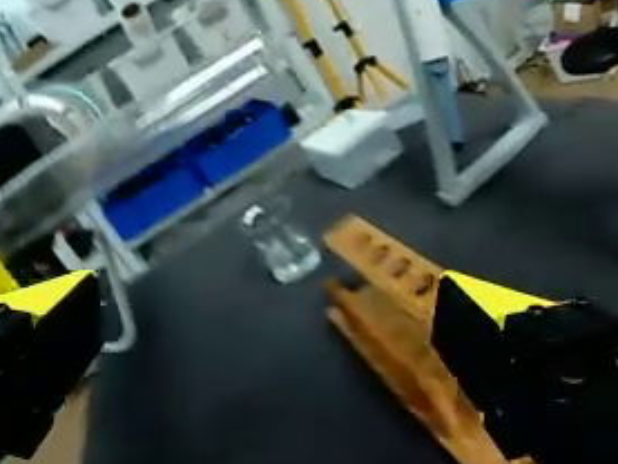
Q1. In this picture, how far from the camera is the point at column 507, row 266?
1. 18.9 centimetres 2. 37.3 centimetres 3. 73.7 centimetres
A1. 2

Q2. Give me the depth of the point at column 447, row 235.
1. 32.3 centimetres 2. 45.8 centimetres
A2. 2

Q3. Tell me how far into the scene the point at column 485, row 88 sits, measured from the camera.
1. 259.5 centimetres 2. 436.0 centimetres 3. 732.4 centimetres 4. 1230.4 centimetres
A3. 1

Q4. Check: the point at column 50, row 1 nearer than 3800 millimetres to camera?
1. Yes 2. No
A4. 1

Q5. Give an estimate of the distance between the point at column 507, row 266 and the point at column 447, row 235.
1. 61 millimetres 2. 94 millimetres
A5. 2

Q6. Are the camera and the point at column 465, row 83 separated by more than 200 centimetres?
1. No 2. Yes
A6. 2

